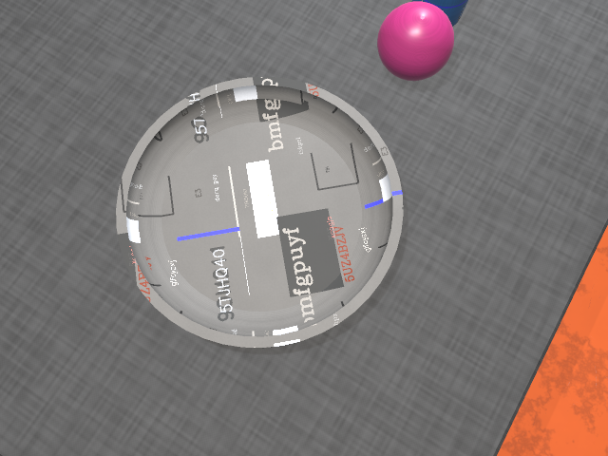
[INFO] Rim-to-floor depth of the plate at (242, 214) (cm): 1.4
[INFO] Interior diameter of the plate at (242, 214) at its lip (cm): 12.9
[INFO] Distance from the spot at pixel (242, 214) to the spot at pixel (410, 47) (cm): 11.8
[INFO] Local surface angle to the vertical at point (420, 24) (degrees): 80
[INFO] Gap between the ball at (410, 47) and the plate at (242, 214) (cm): 3.0
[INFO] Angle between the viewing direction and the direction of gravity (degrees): 17
